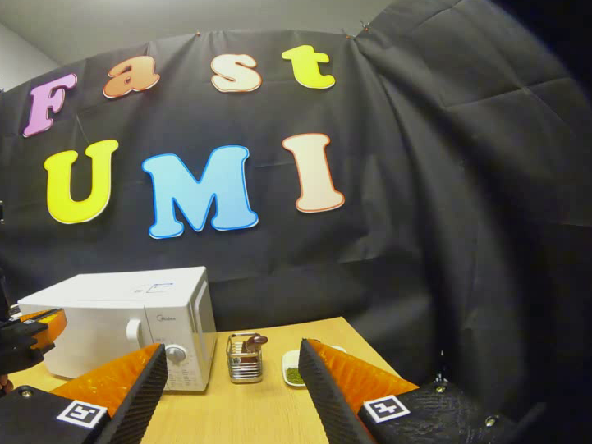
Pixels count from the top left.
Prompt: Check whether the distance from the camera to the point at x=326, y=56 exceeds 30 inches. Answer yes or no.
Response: Yes

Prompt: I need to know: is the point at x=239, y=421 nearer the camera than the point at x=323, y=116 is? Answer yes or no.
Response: Yes

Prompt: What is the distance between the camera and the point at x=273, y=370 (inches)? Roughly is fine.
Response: 20 inches

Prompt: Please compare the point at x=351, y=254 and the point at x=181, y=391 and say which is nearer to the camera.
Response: The point at x=181, y=391

